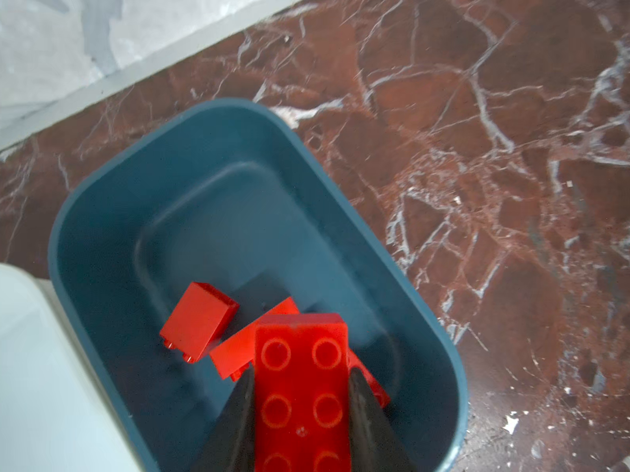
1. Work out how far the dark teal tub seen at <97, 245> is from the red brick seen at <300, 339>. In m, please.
approx. 0.168 meters
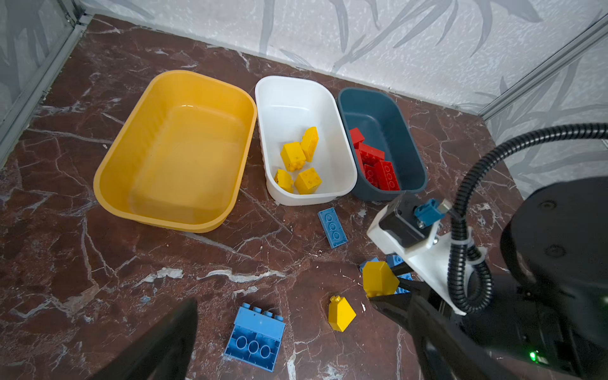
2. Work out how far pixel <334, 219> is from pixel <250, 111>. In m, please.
approx. 0.237 meters
